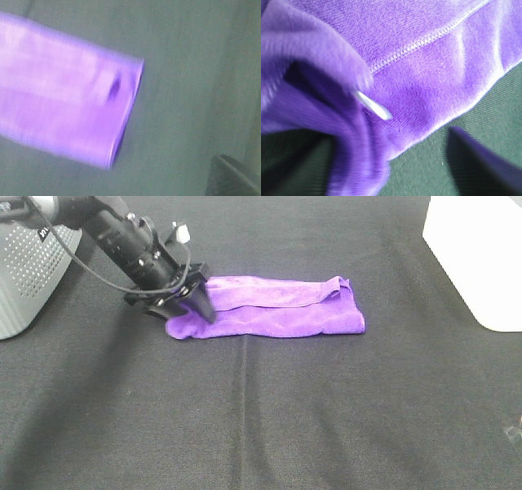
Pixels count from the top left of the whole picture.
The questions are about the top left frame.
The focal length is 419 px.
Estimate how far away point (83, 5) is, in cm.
49.0
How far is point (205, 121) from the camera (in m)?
0.453
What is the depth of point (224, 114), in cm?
45.3
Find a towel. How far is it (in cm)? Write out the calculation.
Pixel: (38, 90)
Edges: (3, 135), (40, 25)
Apparent size = √((40 − 3)² + (135 − 25)²) = 116 px
True size ≈ 13.4 cm
Depth = focal length × true size ÷ apparent size = 419 × 13.4 ÷ 116 = 48.4 cm
